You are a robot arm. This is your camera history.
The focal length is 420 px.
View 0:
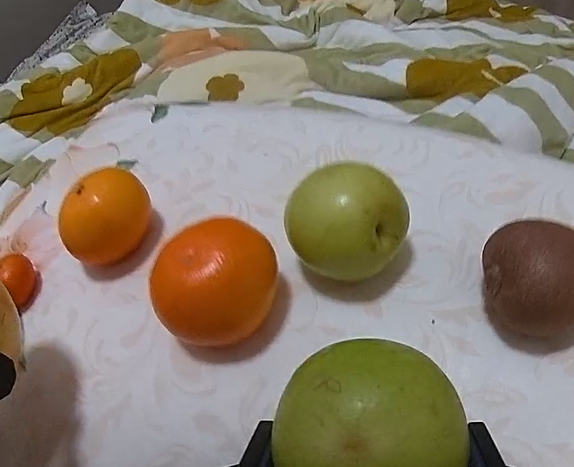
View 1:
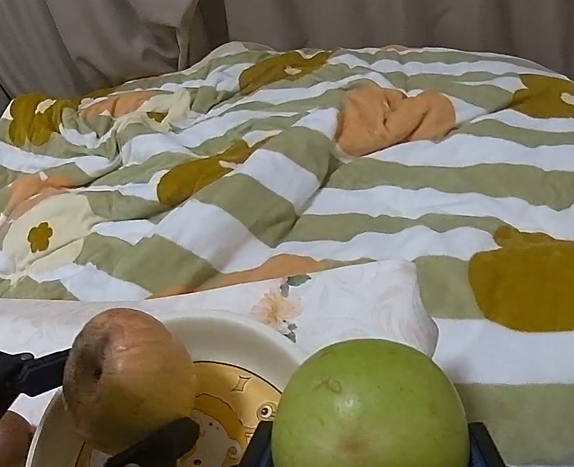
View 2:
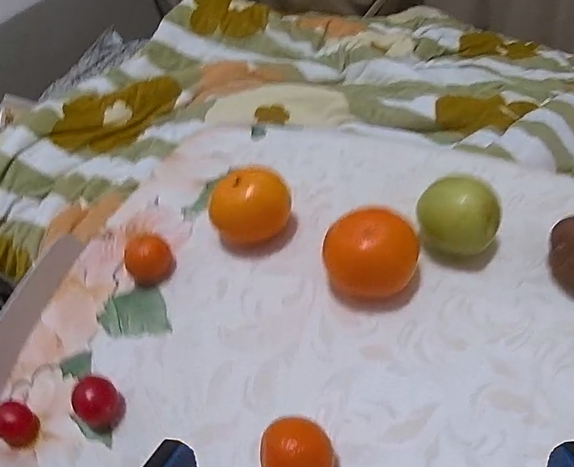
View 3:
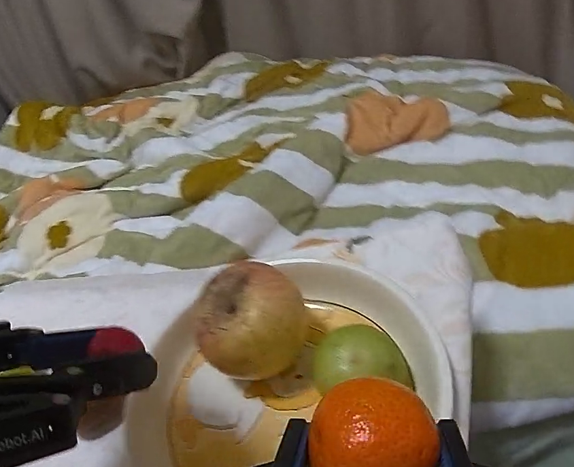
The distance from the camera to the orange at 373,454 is 85 mm.
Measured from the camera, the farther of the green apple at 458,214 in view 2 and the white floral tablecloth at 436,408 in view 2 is the green apple.
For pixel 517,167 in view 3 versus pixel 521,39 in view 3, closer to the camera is pixel 517,167 in view 3.
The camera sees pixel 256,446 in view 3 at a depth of 228 mm.
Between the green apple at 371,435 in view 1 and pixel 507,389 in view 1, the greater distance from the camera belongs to pixel 507,389 in view 1.
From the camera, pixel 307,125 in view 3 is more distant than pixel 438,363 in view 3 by 651 mm.
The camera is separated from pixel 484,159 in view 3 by 677 mm.
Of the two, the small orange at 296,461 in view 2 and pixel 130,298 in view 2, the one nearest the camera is the small orange at 296,461 in view 2.
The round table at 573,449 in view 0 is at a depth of 121 mm.
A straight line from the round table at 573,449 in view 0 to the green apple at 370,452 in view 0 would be 114 mm long.
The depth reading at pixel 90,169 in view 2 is 841 mm.
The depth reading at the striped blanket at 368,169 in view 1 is 670 mm.
